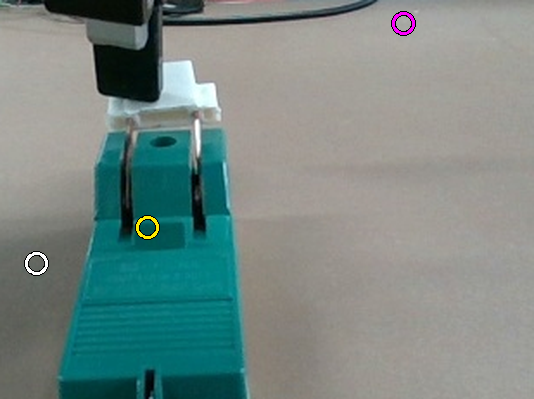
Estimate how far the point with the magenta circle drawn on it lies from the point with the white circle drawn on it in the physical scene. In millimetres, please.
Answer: 395 mm
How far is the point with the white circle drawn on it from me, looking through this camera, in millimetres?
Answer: 237 mm
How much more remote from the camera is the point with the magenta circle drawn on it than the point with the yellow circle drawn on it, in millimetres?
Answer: 347 mm
